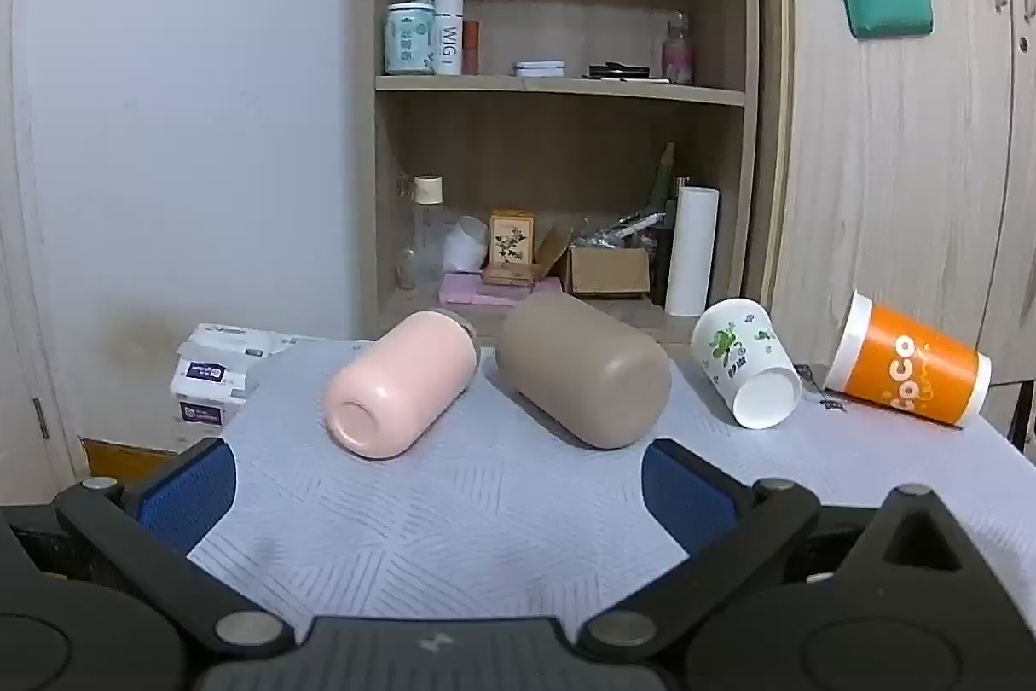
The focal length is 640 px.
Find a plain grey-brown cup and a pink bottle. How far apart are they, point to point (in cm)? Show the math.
Plain grey-brown cup: pixel (592, 371), depth ≈ 36.4 cm
Pink bottle: pixel (402, 382), depth ≈ 36.7 cm
Gap across the image ≈ 11.1 cm
Depth gap = 36.7 − 36.4 = 0.3 cm
Straight-line distance = √(gap across the image² + depth gap²) = √(11.1² + 0.3²) = 11.1 cm
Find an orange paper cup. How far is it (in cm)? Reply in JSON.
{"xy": [899, 363], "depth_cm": 37.7}
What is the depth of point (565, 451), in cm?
38.0
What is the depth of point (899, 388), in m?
0.381
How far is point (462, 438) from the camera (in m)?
0.397
